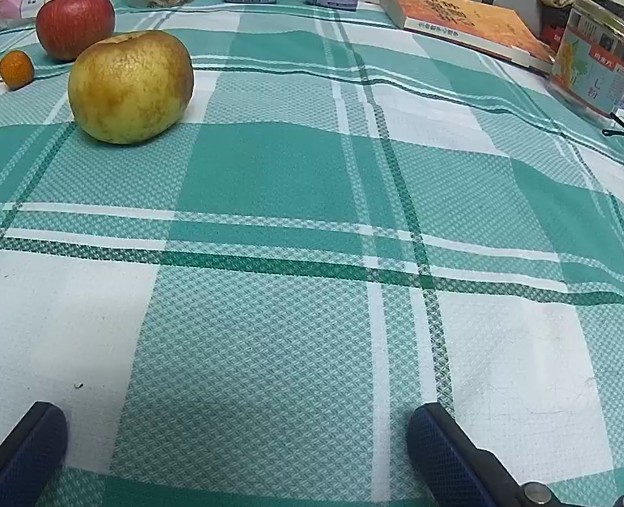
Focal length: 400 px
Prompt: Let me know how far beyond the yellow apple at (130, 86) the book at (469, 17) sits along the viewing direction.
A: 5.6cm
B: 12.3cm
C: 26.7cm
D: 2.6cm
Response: C

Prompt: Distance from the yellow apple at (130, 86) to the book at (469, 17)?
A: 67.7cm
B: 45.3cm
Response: B

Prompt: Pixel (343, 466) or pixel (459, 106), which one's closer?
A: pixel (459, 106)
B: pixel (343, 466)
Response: B

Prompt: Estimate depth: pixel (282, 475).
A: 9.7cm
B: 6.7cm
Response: A

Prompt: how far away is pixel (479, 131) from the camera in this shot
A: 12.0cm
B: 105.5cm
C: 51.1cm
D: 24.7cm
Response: D

